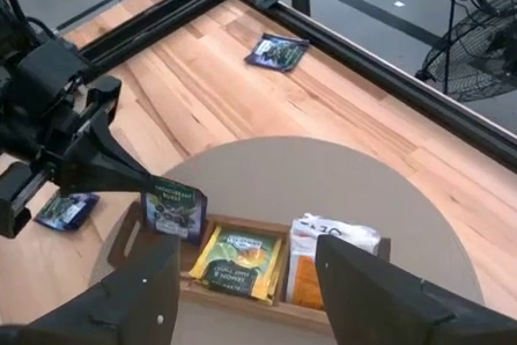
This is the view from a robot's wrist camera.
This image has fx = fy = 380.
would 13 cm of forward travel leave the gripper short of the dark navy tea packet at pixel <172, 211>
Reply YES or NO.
YES.
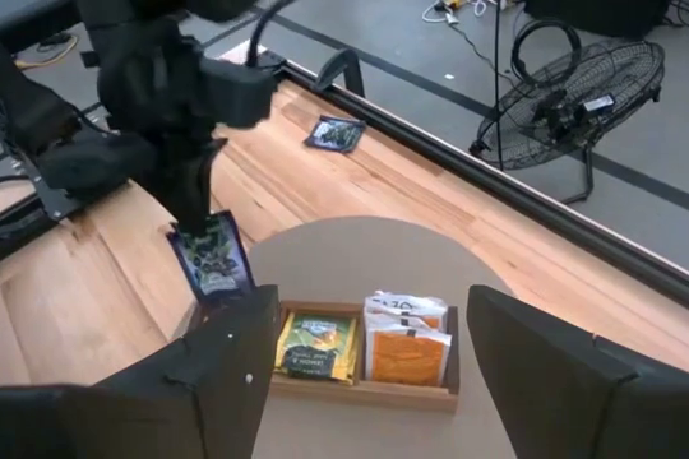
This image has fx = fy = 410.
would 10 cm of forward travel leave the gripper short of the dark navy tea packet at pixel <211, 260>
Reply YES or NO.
YES.
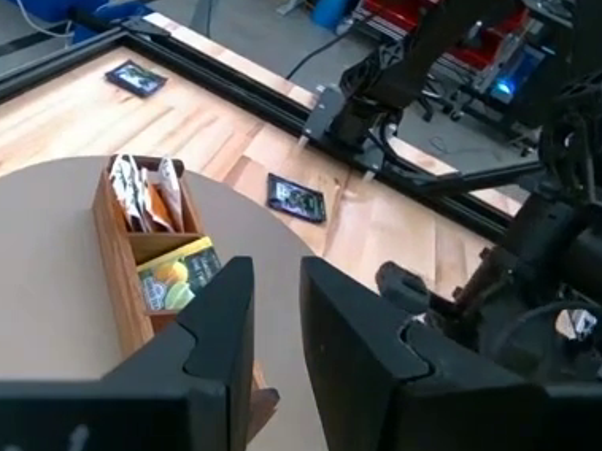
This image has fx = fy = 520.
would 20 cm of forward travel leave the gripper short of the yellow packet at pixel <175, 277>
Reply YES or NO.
YES.
